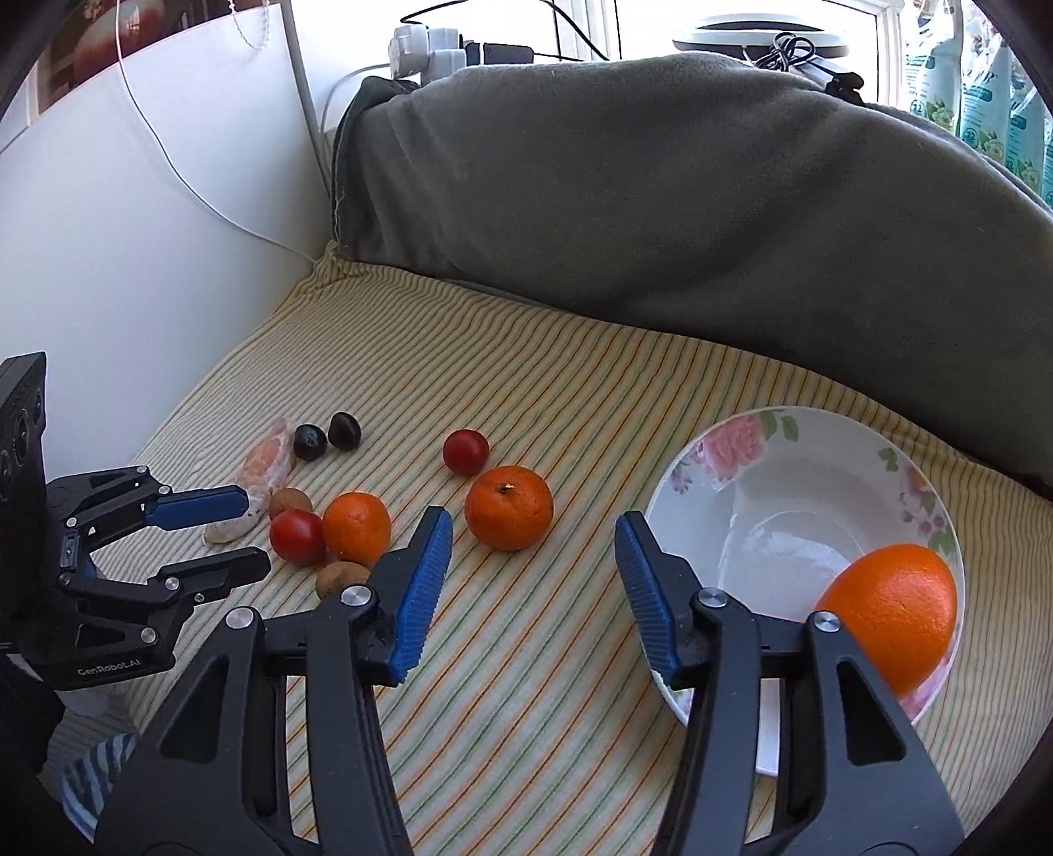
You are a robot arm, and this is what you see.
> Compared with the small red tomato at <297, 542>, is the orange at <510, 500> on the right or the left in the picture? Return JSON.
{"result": "right"}
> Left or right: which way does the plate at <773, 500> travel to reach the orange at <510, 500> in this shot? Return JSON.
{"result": "left"}
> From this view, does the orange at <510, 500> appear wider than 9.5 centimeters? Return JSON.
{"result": false}
